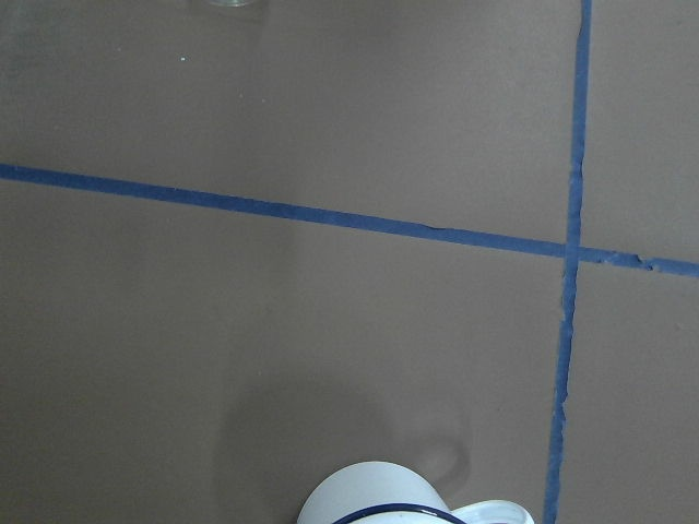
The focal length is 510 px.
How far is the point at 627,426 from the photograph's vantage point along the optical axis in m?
0.335

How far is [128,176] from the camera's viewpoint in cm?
33.0

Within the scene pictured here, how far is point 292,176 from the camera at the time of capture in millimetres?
338

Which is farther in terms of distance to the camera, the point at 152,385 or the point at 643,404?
the point at 643,404

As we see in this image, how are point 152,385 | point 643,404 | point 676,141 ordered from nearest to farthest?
point 152,385 → point 643,404 → point 676,141

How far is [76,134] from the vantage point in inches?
13.04

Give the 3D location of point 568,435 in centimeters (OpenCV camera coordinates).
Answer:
(14.3, 11.2, 33.1)

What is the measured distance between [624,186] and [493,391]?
0.170 metres

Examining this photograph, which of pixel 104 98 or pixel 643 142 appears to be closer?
pixel 104 98

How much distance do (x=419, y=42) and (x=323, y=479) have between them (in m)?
0.300

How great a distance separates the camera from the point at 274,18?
350 millimetres

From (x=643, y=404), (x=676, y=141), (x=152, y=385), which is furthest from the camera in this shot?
(x=676, y=141)

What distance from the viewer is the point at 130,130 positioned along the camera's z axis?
0.334 m

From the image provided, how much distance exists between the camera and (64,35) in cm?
33.9

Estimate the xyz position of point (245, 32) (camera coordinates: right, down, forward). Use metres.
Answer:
(-0.071, -0.159, 0.347)

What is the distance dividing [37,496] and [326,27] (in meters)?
0.352

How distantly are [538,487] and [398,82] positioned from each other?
0.285 meters

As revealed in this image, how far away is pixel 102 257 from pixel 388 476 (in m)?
0.223

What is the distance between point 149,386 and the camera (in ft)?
1.035

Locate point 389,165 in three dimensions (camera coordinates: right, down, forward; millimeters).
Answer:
(27, -67, 343)

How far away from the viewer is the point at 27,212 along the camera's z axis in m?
0.323

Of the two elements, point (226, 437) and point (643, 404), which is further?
point (643, 404)

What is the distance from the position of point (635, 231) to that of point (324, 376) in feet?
0.767
